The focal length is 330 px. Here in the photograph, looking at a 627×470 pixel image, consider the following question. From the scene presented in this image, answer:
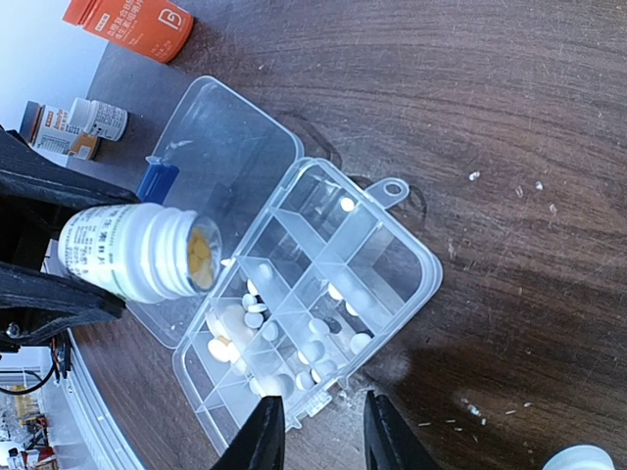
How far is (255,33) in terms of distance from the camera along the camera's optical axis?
178 mm

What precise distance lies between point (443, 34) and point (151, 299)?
13.7 cm

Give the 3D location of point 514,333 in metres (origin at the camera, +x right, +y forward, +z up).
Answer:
(0.059, 0.084, -0.030)

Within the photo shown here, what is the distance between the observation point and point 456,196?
10.1 centimetres

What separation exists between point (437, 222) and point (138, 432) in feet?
0.900

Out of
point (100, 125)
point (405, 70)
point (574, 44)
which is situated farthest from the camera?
point (100, 125)

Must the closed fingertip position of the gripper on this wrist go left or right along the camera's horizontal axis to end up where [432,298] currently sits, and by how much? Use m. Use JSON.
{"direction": "right", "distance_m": 0.035}

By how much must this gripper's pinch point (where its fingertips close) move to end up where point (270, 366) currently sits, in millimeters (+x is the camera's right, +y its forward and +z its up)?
(-20, 26, 4)

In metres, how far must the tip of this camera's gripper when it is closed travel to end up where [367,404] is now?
0.014

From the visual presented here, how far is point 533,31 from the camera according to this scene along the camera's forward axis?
87mm

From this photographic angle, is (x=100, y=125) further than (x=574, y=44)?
Yes

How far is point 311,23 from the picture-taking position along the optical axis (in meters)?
0.150

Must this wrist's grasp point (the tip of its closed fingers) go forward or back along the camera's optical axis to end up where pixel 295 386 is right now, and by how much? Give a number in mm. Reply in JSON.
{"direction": "forward", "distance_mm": 23}

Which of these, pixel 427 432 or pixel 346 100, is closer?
pixel 427 432

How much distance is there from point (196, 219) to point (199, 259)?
1.0 centimetres

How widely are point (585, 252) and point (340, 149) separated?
0.316 feet

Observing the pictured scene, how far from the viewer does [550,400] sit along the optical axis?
0.074 m

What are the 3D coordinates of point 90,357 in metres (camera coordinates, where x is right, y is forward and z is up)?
(-0.252, 0.290, -0.138)

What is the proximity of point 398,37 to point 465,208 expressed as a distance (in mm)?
77

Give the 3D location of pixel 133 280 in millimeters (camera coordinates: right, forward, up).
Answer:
(-48, 77, -12)

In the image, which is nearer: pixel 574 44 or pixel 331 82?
pixel 574 44

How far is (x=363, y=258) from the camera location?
4.58 inches

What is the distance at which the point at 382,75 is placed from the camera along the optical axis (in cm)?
12.2

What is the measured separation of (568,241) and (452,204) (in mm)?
40

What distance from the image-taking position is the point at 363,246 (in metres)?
0.116

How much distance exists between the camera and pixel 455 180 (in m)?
0.102

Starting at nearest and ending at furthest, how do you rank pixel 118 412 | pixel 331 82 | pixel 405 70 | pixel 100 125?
pixel 405 70 → pixel 331 82 → pixel 118 412 → pixel 100 125
